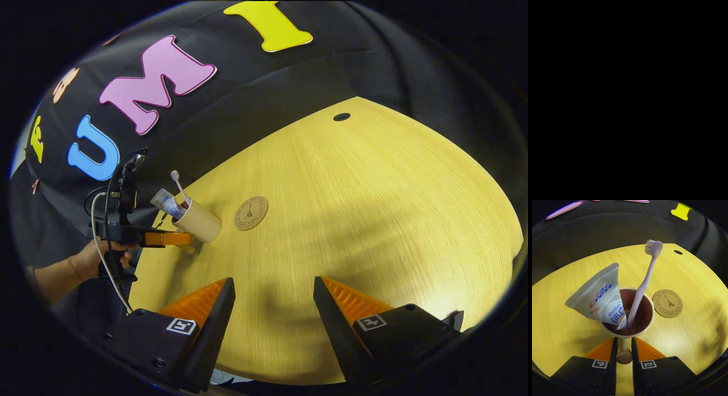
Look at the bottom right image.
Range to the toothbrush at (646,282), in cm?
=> The depth is 11.9 centimeters.
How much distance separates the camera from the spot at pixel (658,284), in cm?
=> 25.1 centimeters.
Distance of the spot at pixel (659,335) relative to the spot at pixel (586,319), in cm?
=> 17.7 centimeters
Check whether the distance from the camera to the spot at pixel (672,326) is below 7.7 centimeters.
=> No
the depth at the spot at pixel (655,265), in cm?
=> Somewhere near 29.5 centimeters.
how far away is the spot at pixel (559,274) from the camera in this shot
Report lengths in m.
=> I'd estimate 0.273 meters.
